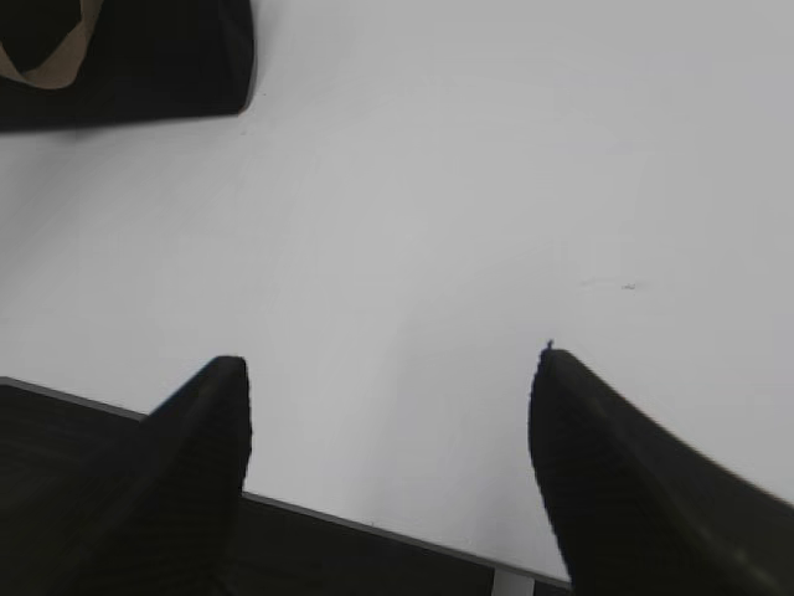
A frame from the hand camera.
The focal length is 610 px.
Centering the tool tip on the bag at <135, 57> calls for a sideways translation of 6.5 inches to the left.
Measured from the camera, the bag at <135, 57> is 16.1 inches away.
